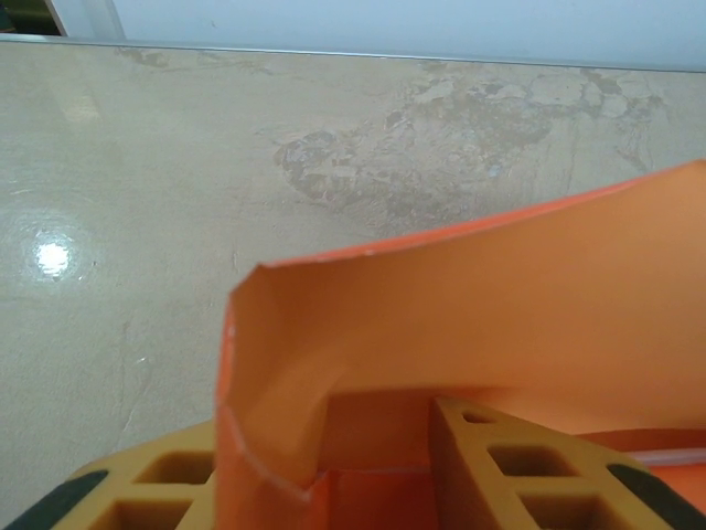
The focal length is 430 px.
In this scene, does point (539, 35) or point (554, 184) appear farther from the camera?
point (539, 35)

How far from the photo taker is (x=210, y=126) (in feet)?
1.17

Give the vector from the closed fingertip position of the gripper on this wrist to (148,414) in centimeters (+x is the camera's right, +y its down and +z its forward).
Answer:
(-10.8, 4.7, 13.4)

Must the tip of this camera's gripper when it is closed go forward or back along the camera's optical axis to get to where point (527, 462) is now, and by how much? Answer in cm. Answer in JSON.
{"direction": "back", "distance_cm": 2.2}

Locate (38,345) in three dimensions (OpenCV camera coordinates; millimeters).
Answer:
(-178, 47, 244)

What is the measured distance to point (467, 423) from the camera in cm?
7.8

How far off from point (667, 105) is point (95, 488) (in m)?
0.54

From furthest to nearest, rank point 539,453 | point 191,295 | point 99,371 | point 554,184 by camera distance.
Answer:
point 554,184
point 191,295
point 99,371
point 539,453

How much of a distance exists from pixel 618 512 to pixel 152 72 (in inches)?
17.65

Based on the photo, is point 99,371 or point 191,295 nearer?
point 99,371

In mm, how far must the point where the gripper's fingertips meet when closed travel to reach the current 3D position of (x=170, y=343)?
189

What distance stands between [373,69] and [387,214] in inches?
7.24

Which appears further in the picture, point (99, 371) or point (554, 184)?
point (554, 184)

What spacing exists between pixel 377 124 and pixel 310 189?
0.316 feet

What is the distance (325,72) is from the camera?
409 millimetres

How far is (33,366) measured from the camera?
0.778ft

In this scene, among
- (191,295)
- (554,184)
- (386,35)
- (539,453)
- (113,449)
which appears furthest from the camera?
(386,35)

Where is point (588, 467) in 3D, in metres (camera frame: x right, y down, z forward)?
(0.035, 0.030, 0.063)

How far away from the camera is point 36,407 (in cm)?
22.5

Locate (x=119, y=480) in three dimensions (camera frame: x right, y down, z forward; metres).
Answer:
(-0.034, 0.032, 0.062)

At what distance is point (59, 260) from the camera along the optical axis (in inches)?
10.84

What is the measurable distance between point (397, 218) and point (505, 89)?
0.20m

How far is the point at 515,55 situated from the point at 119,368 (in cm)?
53.2

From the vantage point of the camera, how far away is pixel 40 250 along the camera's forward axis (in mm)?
278

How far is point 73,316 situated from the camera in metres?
0.26

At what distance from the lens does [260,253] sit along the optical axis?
0.952ft

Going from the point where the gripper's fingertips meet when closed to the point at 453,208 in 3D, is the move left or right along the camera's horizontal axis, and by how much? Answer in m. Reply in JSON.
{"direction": "right", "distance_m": 0.079}
